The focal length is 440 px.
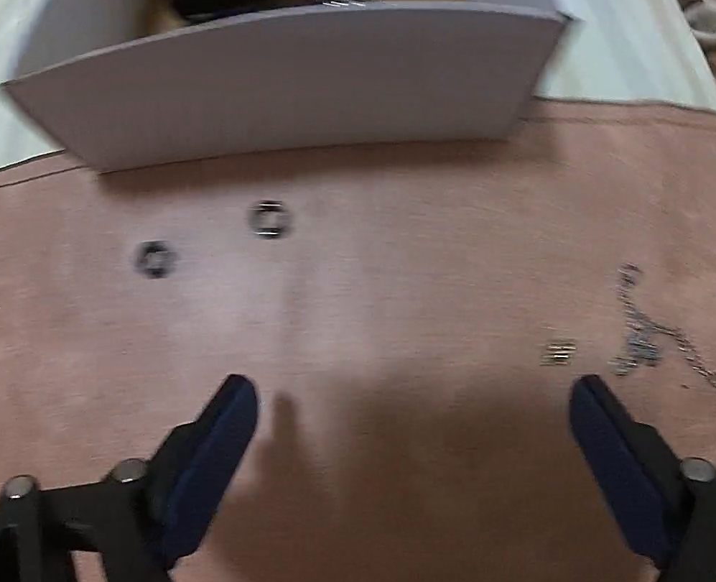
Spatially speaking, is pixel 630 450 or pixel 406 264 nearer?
pixel 630 450

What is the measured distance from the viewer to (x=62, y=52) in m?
0.12

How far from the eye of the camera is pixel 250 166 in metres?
0.16

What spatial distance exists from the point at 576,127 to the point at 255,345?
15.1 centimetres

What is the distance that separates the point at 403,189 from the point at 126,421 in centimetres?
13.1

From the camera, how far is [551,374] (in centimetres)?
13.9

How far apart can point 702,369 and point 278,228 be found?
0.575 ft

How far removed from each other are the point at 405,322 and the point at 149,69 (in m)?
0.11

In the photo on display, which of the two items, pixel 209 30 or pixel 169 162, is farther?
pixel 169 162

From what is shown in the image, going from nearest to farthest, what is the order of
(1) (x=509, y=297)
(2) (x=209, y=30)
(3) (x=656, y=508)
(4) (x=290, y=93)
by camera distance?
1. (3) (x=656, y=508)
2. (2) (x=209, y=30)
3. (4) (x=290, y=93)
4. (1) (x=509, y=297)

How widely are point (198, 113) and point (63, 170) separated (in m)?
0.09

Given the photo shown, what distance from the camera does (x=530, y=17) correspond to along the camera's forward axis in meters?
0.09

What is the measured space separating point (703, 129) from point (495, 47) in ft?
0.48

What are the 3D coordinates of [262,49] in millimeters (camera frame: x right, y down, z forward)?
(-27, -62, 101)

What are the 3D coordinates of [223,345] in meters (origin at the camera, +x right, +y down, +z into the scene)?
(-0.046, 0.019, 0.144)

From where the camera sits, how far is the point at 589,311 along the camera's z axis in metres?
0.14

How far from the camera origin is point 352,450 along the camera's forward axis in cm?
13.6

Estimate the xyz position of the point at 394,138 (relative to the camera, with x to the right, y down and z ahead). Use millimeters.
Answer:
(13, -55, 153)

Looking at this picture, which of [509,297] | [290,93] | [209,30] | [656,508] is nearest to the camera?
[656,508]

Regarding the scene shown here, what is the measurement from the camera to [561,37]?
0.10m

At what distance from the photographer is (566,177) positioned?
153 mm

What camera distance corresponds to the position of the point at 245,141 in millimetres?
146

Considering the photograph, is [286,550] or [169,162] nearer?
[286,550]
